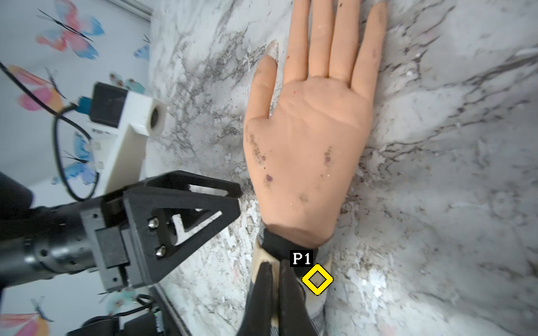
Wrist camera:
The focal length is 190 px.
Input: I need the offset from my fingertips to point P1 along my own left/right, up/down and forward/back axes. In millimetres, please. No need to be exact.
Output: 26 to the right, then 12 down, then 6 forward
